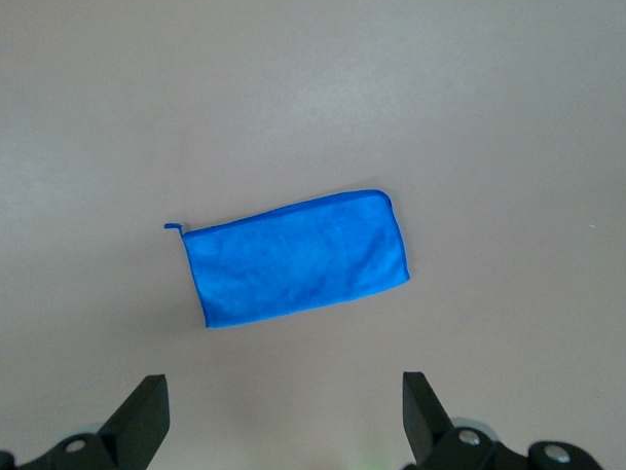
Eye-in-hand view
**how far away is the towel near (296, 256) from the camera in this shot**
Approximately 55.1 cm.

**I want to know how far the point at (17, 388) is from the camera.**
Approximately 58.9 cm.

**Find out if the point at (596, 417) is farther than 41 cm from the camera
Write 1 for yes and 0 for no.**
1

